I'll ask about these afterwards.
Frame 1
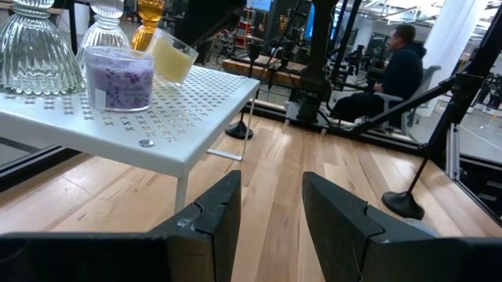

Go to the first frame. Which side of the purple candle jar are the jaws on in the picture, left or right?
right

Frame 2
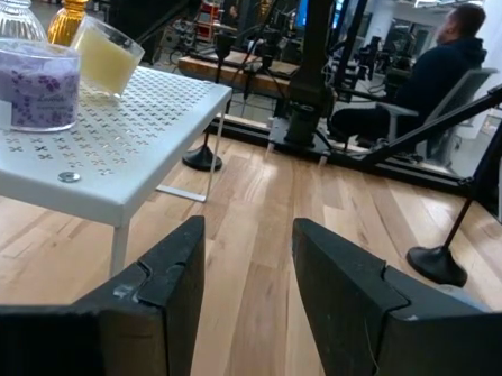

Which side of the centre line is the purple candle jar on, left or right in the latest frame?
left

